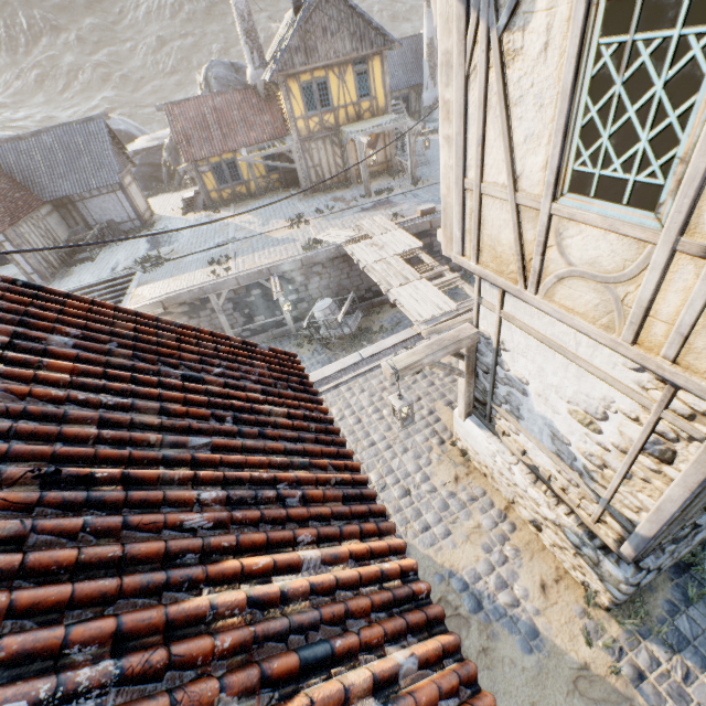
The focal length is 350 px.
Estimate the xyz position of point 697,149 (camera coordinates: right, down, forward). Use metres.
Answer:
(2.01, -1.19, 2.06)

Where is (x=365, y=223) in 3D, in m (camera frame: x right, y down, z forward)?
(0.58, -5.94, 16.17)

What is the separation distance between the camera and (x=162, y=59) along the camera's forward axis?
219 feet

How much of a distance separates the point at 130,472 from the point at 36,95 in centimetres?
9339

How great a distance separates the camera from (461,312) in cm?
1009

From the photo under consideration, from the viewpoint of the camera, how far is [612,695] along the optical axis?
427cm

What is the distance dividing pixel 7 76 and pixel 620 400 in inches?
4186

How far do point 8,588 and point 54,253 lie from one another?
23700 millimetres

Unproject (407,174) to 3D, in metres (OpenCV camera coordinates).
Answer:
(3.16, -10.31, 20.42)

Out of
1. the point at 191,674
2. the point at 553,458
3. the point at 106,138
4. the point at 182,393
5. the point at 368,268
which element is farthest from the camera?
the point at 106,138

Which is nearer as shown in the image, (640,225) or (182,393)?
(640,225)

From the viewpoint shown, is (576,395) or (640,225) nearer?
(640,225)

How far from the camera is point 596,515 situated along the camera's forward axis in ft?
14.9

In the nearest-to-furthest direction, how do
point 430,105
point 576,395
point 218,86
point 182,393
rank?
1. point 182,393
2. point 576,395
3. point 218,86
4. point 430,105

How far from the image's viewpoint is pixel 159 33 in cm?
7175

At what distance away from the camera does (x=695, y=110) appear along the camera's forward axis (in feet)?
6.67

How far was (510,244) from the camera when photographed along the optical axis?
12.3 feet

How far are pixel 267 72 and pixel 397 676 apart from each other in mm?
24968

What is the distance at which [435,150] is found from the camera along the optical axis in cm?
2430

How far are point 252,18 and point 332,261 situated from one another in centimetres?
1641

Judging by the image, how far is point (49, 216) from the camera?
20.2 metres

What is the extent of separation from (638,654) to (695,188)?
5599mm

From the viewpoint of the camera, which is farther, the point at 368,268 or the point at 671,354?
the point at 368,268
